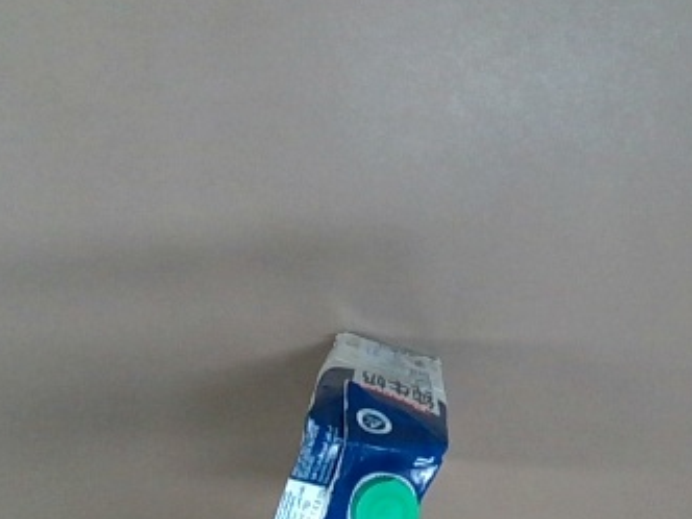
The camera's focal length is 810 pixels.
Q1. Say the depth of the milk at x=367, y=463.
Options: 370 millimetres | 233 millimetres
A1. 370 millimetres

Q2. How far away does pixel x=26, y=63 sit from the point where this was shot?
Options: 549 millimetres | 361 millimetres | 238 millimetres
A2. 549 millimetres

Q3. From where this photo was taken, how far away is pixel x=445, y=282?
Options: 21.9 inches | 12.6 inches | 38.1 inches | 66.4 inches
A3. 21.9 inches

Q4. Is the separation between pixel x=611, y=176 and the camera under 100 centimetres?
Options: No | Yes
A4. Yes

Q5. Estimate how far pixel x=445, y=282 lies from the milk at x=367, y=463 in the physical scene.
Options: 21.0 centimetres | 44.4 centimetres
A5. 21.0 centimetres

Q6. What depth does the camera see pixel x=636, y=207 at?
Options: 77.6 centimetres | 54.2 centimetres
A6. 54.2 centimetres

